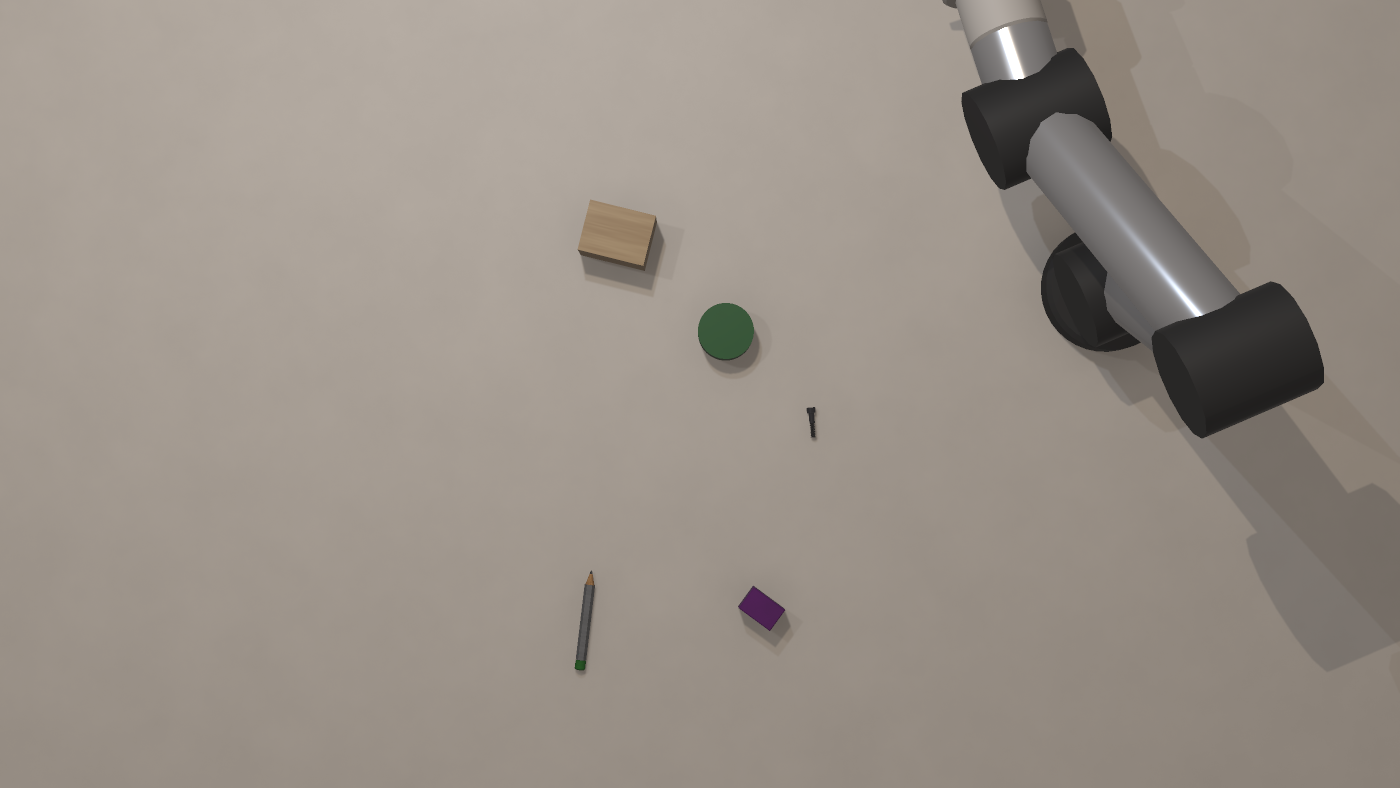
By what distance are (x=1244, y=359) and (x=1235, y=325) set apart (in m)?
0.026

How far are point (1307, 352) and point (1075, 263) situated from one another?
26.5 cm

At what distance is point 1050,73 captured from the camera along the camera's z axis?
153.2 centimetres

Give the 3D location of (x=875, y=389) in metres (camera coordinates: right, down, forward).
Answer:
(0.154, -0.004, 1.717)

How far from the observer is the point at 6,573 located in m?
1.712

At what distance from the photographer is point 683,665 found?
67.25 inches

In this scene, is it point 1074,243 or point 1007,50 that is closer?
point 1007,50

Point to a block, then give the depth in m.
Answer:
(617, 235), 1.678 m

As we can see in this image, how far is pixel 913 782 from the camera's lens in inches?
67.09

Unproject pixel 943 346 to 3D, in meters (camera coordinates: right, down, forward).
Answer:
(0.214, -0.042, 1.719)

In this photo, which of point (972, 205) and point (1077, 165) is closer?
point (1077, 165)

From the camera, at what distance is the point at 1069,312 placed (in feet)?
5.475

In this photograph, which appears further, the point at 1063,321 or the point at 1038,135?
the point at 1063,321

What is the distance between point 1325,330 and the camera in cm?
171.9

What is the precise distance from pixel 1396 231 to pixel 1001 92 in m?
0.432

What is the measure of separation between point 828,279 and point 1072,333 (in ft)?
0.709

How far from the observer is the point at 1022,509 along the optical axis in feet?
5.620

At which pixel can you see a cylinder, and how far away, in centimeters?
(725, 331), 169.2 centimeters

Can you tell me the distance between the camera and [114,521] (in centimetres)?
171.3
